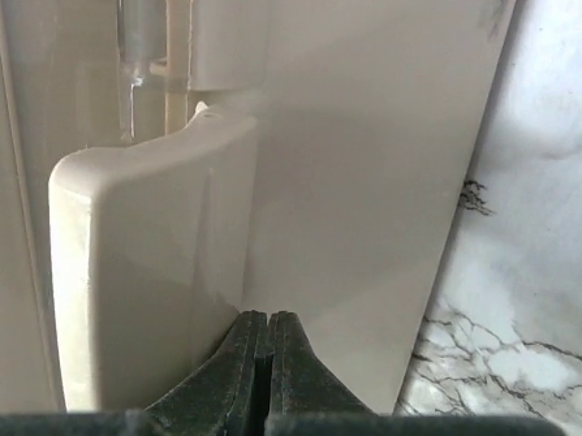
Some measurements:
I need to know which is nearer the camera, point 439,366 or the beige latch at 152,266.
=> The beige latch at 152,266
